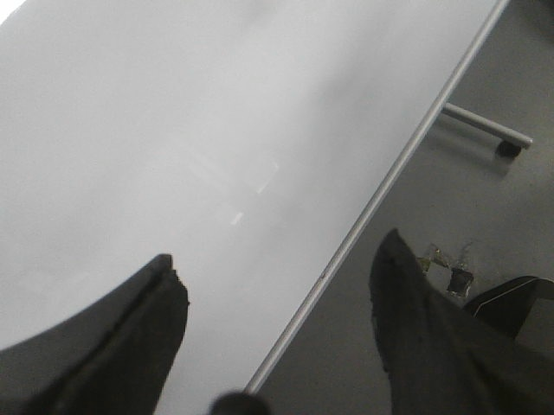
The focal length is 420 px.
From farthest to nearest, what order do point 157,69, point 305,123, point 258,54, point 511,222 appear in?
point 511,222, point 305,123, point 258,54, point 157,69

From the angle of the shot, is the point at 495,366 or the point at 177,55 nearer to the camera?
the point at 495,366

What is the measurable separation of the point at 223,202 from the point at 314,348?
0.846m

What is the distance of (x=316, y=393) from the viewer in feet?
3.471

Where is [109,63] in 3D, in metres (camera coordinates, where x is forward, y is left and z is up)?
(0.295, 0.116, 0.086)

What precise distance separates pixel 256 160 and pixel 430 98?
0.817ft

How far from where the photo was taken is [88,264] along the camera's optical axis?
1.030ft

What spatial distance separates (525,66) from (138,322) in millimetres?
1458

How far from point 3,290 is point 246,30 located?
260 millimetres

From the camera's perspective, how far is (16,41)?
262mm

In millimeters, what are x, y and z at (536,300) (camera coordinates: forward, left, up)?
(870, -526, -228)

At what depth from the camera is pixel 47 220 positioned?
0.959ft

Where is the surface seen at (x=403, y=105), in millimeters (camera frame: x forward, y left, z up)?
(479, -142, 93)

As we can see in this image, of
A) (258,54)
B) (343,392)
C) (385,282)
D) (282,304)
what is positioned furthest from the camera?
(343,392)

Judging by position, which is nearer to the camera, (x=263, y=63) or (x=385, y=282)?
(x=385, y=282)

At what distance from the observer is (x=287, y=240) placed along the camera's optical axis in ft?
1.383

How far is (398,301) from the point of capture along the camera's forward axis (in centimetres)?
10.2

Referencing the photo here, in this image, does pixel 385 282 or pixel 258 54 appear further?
pixel 258 54

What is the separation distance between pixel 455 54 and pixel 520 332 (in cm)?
62.2

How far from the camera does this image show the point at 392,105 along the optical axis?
0.469 metres

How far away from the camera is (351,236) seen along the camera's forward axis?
47.3 centimetres

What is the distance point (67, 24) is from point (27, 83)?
4.6 cm

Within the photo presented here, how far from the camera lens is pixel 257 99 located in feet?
1.209
